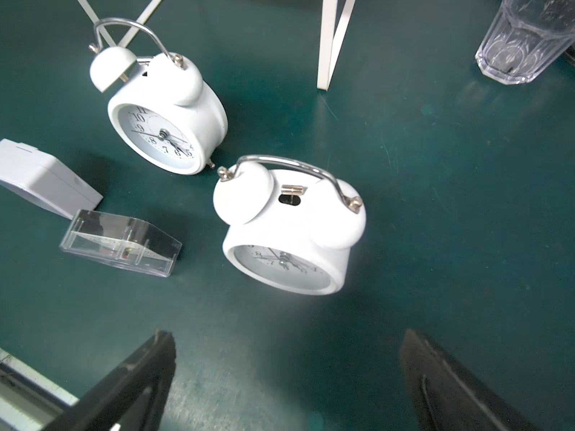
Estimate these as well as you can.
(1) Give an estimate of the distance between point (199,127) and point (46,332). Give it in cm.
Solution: That's roughly 20.7 cm.
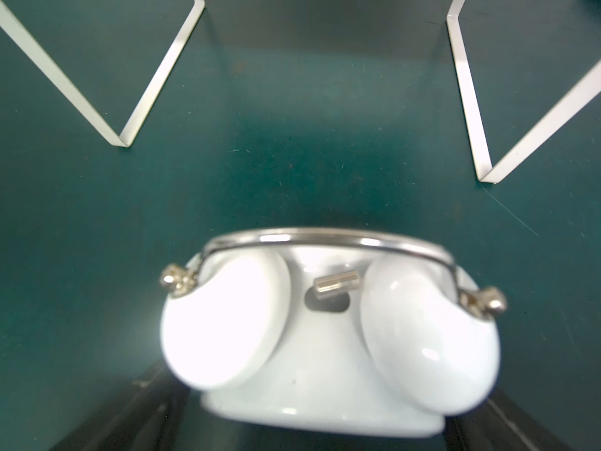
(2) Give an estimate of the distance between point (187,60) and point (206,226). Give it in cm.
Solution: That's roughly 18.6 cm.
